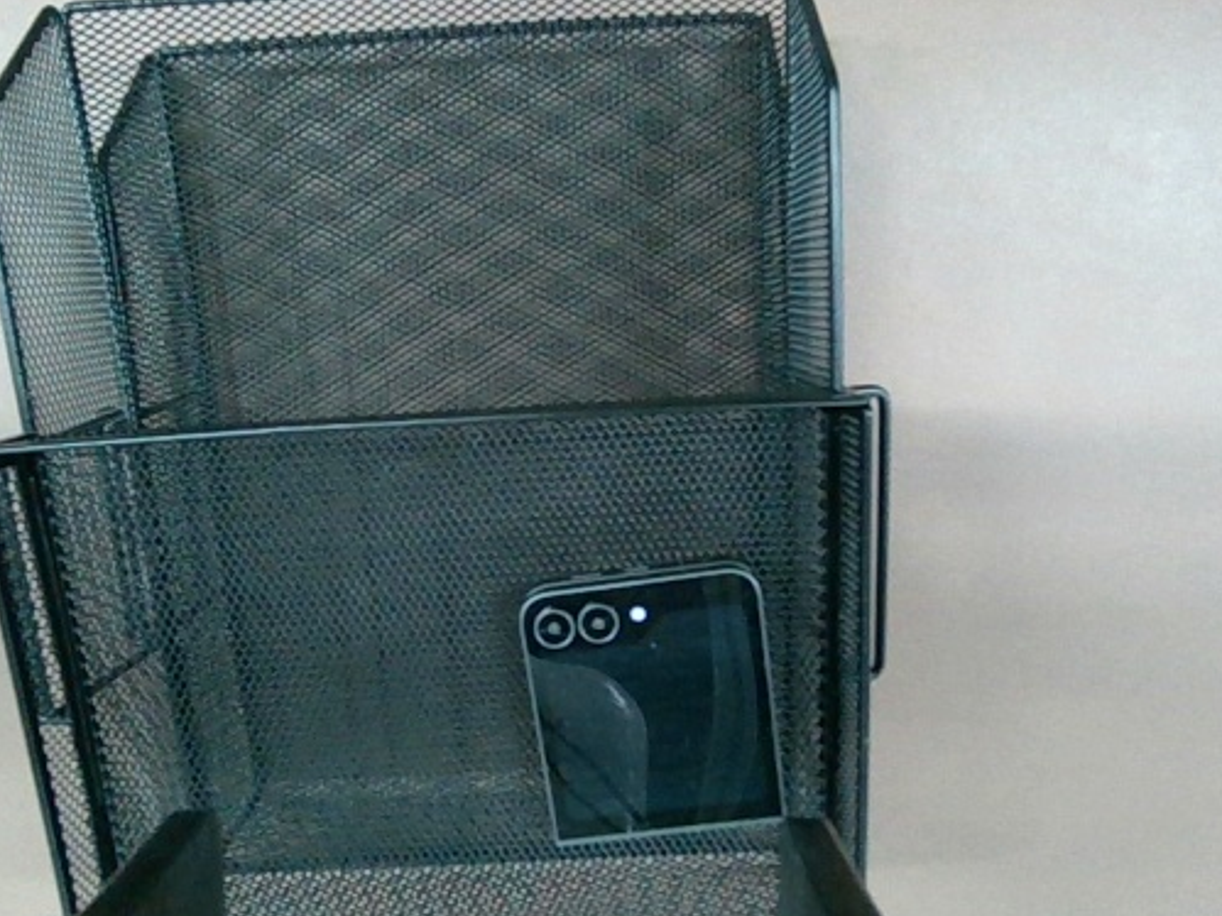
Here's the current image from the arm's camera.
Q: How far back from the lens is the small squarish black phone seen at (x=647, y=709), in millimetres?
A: approximately 291 millimetres
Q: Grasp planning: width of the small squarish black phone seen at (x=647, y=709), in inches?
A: approximately 2.9 inches
